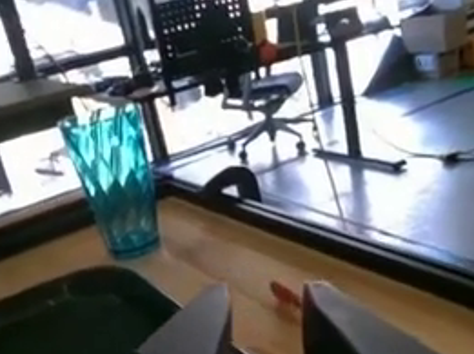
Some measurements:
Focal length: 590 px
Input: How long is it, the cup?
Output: 166 mm
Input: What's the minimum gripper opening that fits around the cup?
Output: 73 mm
